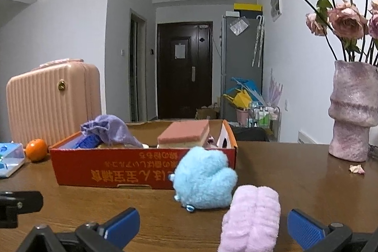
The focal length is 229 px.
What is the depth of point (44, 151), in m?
0.47
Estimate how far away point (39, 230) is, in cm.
6.8
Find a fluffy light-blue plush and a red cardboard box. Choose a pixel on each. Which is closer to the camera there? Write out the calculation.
Fluffy light-blue plush: pixel (203, 180), depth ~ 30.0 cm
Red cardboard box: pixel (97, 174), depth ~ 34.5 cm
Comparison: 30.0 < 34.5
Closer: fluffy light-blue plush
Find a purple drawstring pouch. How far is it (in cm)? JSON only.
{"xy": [108, 128], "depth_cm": 35.8}
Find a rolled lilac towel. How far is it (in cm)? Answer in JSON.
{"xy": [251, 227], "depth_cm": 19.8}
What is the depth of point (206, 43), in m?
4.34
